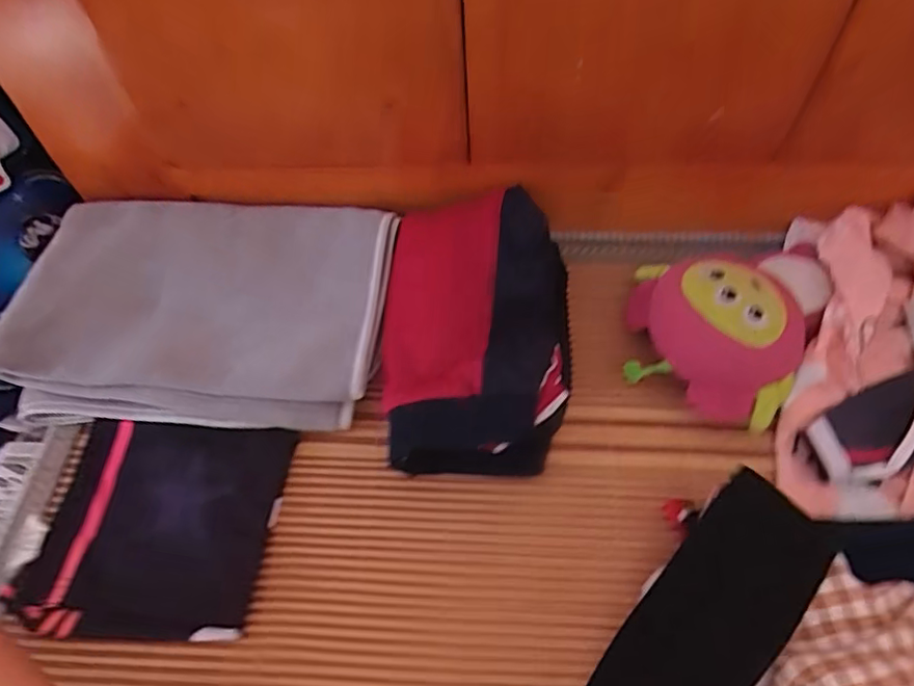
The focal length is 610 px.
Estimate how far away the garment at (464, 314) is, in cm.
59.3
